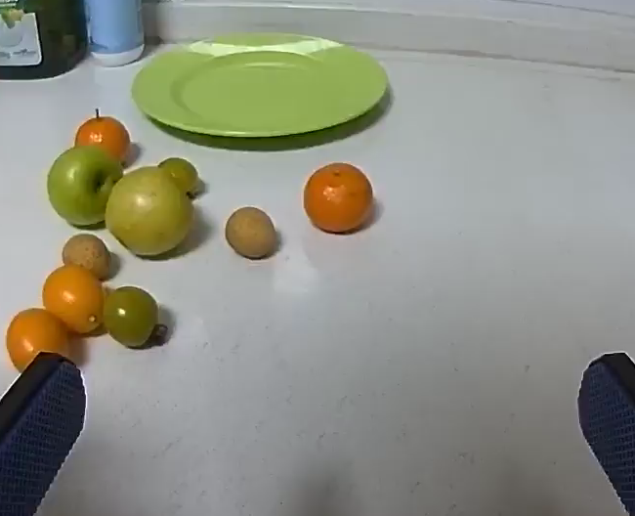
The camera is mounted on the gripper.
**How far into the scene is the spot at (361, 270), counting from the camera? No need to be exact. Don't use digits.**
Thirty-four centimetres.

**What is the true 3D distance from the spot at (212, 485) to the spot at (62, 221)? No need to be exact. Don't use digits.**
Twenty-two centimetres.

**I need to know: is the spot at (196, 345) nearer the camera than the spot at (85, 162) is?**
Yes.

